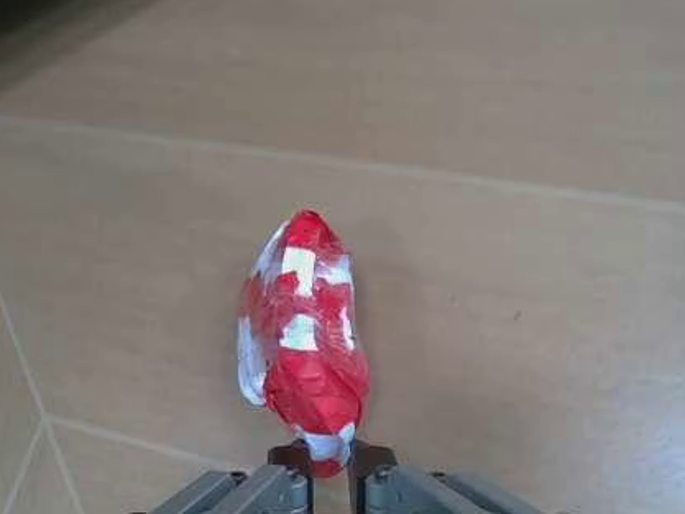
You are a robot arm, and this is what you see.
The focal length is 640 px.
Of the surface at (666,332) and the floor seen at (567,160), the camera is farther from the floor seen at (567,160).
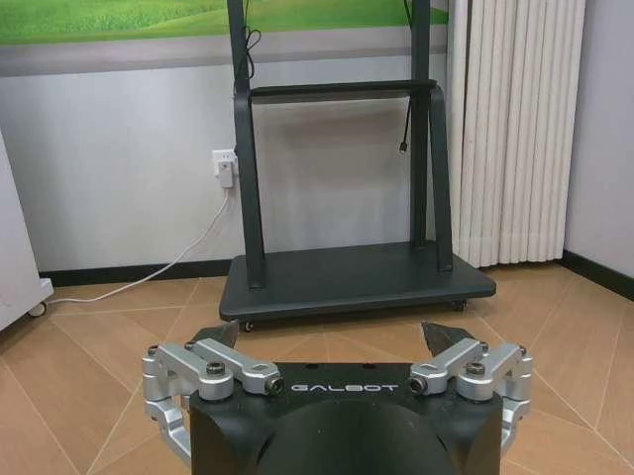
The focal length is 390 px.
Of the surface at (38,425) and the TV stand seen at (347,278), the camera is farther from the TV stand seen at (347,278).
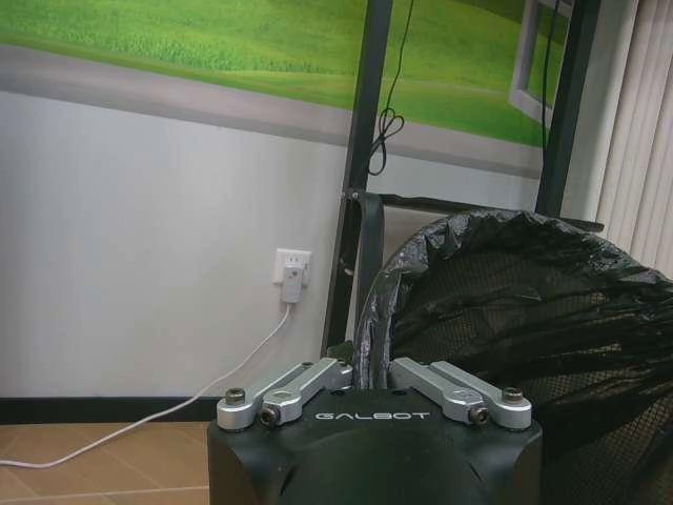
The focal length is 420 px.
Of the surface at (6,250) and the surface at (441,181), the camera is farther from the surface at (441,181).
